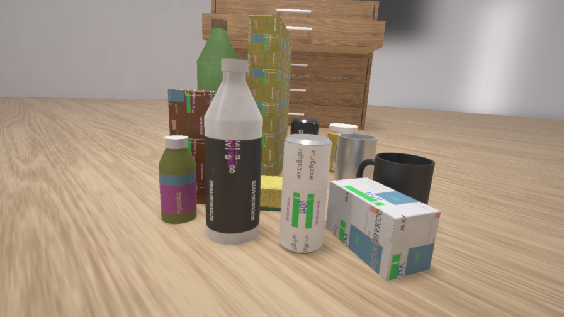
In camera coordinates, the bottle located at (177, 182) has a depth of 371 mm.
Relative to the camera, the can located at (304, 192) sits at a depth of 306 mm.
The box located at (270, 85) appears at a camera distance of 497 mm.
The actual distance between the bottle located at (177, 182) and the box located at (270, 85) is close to 234 mm.
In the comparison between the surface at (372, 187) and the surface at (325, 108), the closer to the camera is the surface at (372, 187).
